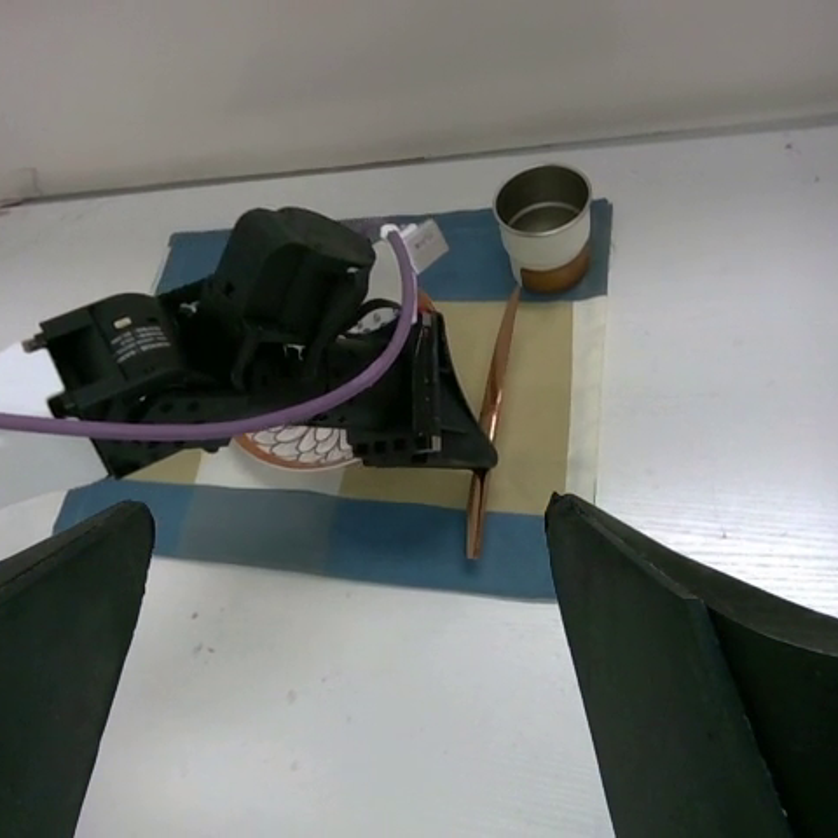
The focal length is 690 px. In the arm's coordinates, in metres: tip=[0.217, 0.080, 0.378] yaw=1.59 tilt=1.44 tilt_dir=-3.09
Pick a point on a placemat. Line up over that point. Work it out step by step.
Placemat: at (370, 524)
Spot straight below the gripper: (528, 737)
Gap right in the image ≈ -0.100 m
Gap up in the image ≈ 0.158 m
Image right, in the arm's axes = (cos(yaw), sin(yaw)) = (cos(1.59), sin(1.59)) = (-0.019, 1.000)
Image up, in the arm's axes = (-sin(yaw), cos(yaw)) = (-1.000, -0.019)
Move = gap right × image right + gap up × image up = -0.100 × (-0.019, 1.000) + 0.158 × (-1.000, -0.019) = (-0.156, -0.103) m
Goal = tip + move = (0.217, 0.080) + (-0.156, -0.103) = (0.061, -0.023) m
Distance to move = √((-0.156)² + (-0.103)²) = 0.187 m
Lined up to begin with (within 0.02 m)? 0.187 ≥ 0.02, so no
